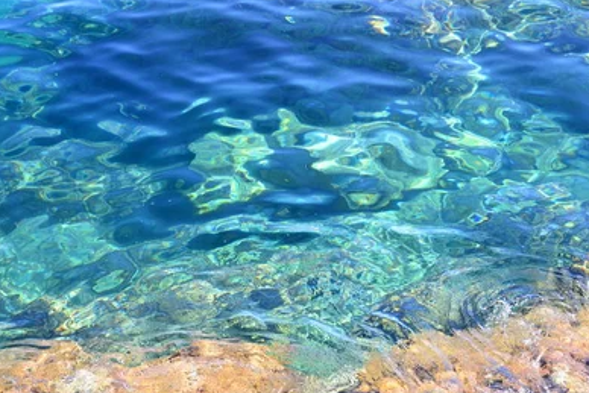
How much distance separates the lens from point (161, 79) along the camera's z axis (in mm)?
6719

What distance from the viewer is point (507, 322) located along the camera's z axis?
418 cm

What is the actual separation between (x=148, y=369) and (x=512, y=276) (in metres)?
2.09

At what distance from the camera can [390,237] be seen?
5122mm

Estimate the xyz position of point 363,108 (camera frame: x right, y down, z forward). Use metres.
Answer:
(0.51, -0.65, 6.32)

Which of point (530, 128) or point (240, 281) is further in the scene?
point (530, 128)

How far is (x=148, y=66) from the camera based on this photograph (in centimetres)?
688

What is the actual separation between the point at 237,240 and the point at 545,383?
7.04ft

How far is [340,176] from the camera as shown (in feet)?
18.5

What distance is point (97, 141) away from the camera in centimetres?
597

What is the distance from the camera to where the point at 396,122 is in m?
6.16

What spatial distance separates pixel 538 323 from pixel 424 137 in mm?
2194

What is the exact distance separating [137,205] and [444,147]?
2140 mm

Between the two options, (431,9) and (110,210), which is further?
(431,9)

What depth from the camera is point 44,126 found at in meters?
6.09

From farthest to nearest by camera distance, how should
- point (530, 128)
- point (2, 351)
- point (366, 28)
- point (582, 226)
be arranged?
1. point (366, 28)
2. point (530, 128)
3. point (582, 226)
4. point (2, 351)

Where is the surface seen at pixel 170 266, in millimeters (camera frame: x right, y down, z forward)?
(-716, 404, 4907)

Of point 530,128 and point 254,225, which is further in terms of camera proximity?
point 530,128

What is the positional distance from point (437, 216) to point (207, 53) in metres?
2.71

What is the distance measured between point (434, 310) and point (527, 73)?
299 cm

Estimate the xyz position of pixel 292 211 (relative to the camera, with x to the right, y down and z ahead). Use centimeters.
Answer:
(-1, 10, 534)

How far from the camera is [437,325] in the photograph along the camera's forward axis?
169 inches

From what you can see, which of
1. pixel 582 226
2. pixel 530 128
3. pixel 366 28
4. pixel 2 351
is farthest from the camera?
pixel 366 28
